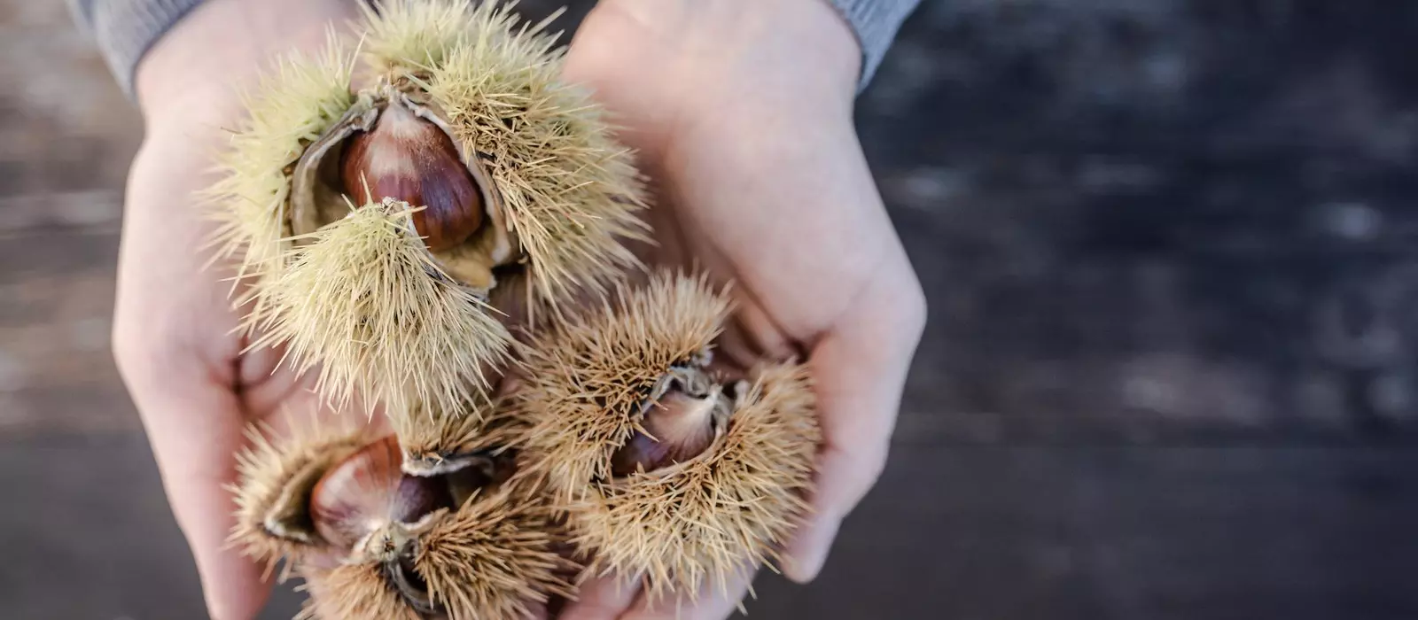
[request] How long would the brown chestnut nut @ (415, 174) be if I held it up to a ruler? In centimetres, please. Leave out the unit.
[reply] 2.9
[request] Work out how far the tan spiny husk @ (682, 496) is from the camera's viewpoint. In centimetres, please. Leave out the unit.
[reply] 20.7
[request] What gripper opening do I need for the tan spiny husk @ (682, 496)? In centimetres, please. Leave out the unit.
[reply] 6.1
